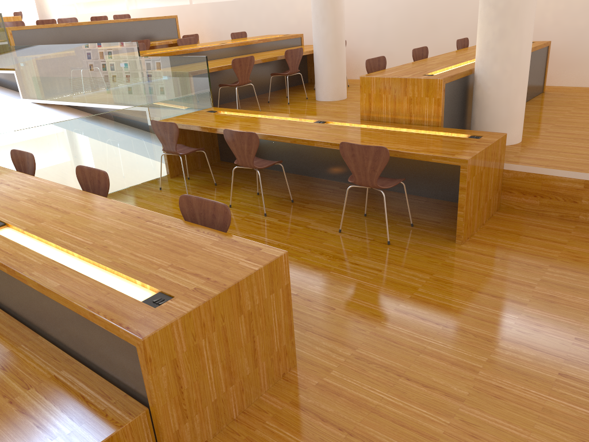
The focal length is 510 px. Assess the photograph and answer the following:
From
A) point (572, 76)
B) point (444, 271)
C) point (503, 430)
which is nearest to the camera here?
point (503, 430)

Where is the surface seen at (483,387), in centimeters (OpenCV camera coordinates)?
(82, 72, 221)

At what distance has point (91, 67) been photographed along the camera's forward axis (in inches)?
261

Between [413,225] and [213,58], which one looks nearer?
[413,225]

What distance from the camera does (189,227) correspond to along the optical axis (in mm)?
2525

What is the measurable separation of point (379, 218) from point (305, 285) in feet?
3.75

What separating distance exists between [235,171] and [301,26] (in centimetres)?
462

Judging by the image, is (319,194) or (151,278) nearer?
(151,278)

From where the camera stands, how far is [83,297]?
1.95m

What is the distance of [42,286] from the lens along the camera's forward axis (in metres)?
2.07

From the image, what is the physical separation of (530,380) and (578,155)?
238 centimetres

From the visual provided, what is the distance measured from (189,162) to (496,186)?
10.4 ft

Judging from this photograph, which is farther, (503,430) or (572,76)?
(572,76)

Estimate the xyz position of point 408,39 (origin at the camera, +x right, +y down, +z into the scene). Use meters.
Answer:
(1.74, -2.78, 7.83)

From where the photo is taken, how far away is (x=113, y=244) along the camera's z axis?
239 cm

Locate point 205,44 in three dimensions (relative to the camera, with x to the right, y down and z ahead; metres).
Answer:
(-1.31, -2.59, 7.46)

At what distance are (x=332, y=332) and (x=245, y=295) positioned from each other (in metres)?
0.79

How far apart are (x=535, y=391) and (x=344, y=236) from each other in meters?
1.81

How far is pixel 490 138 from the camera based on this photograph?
145 inches

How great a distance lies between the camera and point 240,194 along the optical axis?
473 centimetres

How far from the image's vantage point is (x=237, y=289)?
6.53 feet

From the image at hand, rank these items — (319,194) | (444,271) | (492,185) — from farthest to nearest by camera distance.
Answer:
(319,194), (492,185), (444,271)

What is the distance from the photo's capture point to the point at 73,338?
2.08 meters
